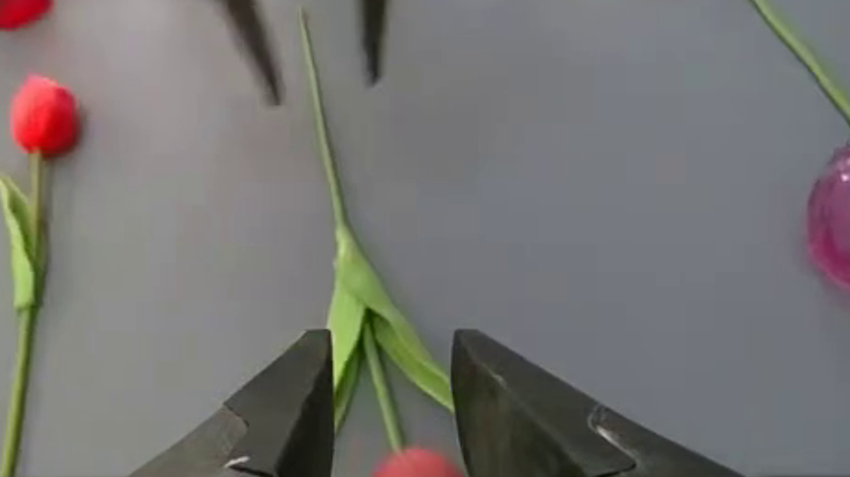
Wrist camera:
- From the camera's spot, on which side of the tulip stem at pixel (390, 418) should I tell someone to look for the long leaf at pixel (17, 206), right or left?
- Left.
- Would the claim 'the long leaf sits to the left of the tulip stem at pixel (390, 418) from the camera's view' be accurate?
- Yes.
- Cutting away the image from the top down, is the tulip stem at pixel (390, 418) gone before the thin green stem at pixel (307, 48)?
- No.
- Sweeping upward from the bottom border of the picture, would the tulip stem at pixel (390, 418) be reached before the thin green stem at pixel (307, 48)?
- Yes.
